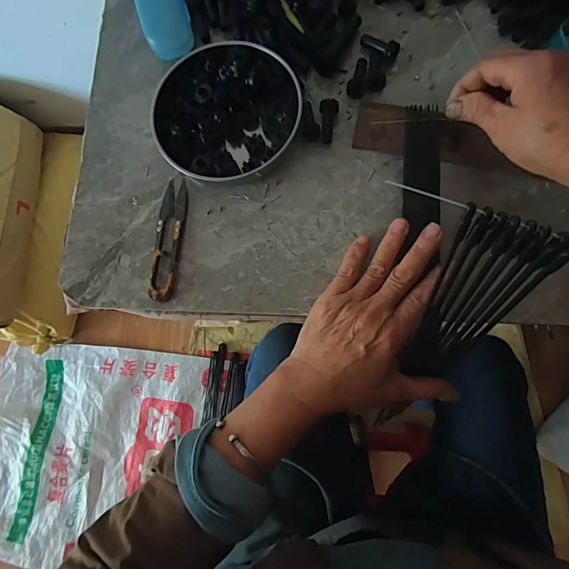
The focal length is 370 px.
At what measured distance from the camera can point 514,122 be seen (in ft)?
0.861

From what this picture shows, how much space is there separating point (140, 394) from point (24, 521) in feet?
1.559

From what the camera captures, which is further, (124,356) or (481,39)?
(124,356)

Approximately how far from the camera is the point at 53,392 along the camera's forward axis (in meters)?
1.162

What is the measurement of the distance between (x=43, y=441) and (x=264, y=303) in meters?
1.149

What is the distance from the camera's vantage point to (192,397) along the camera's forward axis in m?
1.091

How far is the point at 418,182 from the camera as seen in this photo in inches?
12.38

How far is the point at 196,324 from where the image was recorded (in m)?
1.136

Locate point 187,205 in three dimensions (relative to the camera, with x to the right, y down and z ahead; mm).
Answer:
(-94, -76, 357)

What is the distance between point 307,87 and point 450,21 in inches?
6.10

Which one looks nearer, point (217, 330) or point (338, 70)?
point (338, 70)

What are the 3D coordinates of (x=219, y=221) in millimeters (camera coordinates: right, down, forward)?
(-62, -60, 352)

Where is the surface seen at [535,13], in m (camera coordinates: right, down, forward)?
(0.233, -0.253, 0.338)

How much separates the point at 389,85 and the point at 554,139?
0.548 feet

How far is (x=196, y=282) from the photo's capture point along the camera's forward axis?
1.127 ft

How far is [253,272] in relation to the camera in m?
0.339

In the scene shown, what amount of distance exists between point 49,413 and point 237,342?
24.32 inches

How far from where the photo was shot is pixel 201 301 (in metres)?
0.341

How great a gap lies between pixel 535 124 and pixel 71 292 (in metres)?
0.407

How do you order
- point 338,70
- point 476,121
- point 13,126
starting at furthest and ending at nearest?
1. point 13,126
2. point 338,70
3. point 476,121

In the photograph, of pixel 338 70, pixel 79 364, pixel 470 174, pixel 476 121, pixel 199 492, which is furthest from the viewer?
pixel 79 364

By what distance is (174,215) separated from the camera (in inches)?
14.00

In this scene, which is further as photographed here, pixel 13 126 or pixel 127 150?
pixel 13 126
